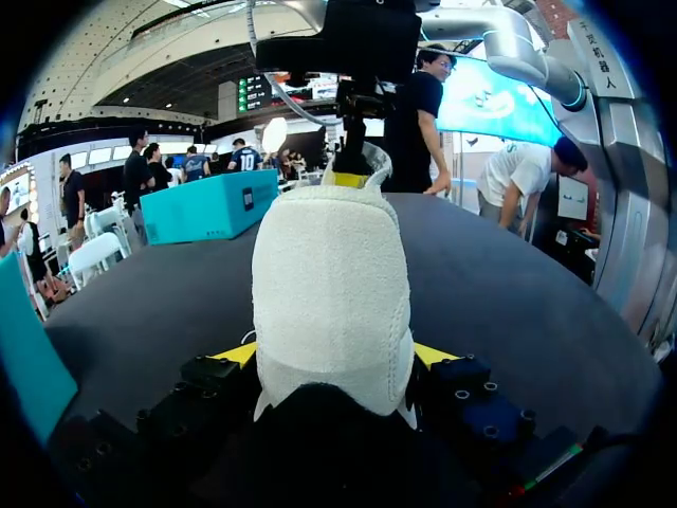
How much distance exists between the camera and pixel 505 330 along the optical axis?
0.155 m

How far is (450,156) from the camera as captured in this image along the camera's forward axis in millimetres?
4008

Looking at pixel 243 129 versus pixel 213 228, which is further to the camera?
pixel 243 129

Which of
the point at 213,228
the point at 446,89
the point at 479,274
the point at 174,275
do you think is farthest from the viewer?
the point at 446,89

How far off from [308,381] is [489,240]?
1.480ft

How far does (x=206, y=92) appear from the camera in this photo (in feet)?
14.946

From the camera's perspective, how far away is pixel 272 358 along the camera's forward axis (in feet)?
0.241

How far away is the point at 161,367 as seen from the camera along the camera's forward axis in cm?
12.8

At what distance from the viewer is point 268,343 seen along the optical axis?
0.074m

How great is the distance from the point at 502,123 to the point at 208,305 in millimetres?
1825

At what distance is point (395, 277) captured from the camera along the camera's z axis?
0.243 feet

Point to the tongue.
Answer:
(368, 162)

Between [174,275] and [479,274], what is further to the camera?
[174,275]

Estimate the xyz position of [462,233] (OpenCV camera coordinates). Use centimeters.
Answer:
(26.7, -5.5, 42.0)

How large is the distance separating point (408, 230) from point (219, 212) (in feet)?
1.303

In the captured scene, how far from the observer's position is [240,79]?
4.693 m

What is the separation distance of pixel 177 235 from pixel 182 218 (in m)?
0.052

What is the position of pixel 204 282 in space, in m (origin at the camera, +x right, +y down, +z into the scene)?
(-0.182, 0.032, 0.269)
